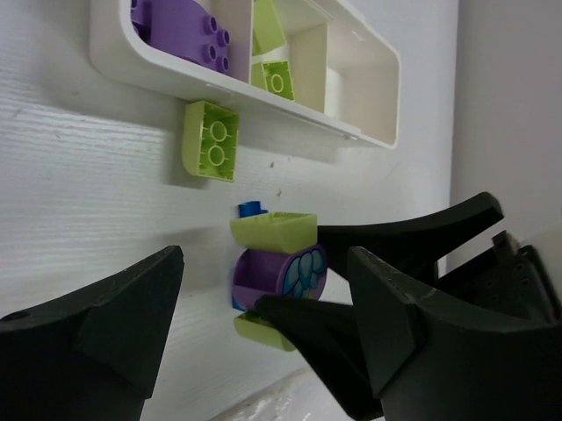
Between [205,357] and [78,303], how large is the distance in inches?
7.48

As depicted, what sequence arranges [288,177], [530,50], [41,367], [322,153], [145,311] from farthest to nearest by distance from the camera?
[530,50] → [322,153] → [288,177] → [145,311] → [41,367]

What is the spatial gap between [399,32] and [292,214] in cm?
42.0

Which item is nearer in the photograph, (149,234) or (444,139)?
(149,234)

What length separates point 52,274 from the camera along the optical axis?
17.5 centimetres

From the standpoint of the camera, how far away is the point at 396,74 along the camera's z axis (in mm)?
347

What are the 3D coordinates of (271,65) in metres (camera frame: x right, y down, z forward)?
(-0.008, -0.112, 0.255)

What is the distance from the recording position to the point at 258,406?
0.983 ft

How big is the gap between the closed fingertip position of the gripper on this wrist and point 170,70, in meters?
0.093

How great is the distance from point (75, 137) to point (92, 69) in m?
0.038

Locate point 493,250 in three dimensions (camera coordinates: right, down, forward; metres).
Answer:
(0.117, 0.019, 0.189)

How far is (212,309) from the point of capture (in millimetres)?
256

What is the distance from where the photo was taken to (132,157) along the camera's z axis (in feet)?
0.668

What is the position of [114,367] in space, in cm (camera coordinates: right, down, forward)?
(-4.4, 3.9, 8.8)

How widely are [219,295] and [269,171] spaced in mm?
111

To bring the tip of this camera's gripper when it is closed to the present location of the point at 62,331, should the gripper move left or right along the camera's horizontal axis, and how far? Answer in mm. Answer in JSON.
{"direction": "left", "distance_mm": 38}

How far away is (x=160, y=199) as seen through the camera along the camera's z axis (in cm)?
21.9

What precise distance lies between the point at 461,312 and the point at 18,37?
212 mm

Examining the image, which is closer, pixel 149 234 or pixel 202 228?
pixel 149 234

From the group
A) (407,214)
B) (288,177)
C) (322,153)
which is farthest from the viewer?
(407,214)

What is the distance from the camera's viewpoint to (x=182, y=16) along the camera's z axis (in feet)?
0.587

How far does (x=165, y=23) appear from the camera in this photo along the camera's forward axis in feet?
0.579

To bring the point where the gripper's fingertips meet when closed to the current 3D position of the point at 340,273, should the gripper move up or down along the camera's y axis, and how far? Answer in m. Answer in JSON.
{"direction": "down", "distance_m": 0.024}

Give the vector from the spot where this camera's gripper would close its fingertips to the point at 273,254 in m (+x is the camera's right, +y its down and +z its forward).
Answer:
(0.001, 0.006, 0.042)

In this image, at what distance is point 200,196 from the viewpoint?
243 mm

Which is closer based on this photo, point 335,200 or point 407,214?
point 335,200

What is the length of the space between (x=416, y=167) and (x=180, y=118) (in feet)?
1.471
